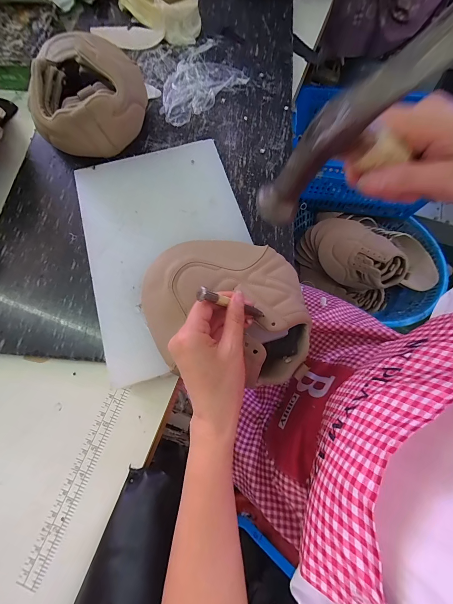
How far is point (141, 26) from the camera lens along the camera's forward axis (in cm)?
46.1

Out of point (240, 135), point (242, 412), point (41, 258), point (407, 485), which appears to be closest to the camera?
point (407, 485)

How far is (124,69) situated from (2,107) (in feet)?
0.784

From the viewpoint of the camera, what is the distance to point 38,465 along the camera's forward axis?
0.911 ft

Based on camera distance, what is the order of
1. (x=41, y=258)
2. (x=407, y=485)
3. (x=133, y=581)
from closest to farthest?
(x=407, y=485), (x=133, y=581), (x=41, y=258)

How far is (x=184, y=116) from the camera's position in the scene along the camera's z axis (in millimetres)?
412

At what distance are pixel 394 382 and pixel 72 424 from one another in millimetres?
323

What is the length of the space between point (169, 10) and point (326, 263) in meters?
0.623

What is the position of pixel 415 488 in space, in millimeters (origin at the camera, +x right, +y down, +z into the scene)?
(113, 112, 159)

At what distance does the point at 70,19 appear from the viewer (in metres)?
0.496

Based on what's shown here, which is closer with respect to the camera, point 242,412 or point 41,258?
point 41,258

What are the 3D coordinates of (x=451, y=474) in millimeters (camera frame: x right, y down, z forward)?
(130, 100, 152)

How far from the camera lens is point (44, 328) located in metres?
0.307

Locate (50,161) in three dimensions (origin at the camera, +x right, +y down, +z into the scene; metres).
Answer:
(-0.256, -0.204, 0.384)

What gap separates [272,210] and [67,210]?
303 millimetres

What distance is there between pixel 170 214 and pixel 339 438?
11.85 inches

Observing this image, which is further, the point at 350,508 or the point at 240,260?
the point at 240,260

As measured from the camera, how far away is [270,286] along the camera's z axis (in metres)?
0.299

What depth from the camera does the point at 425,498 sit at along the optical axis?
15.3 cm

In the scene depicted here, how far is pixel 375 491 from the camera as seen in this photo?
0.484 feet

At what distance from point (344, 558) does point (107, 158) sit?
0.479 metres

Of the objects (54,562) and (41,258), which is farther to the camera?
(41,258)

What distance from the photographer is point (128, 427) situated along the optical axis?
29.3 centimetres
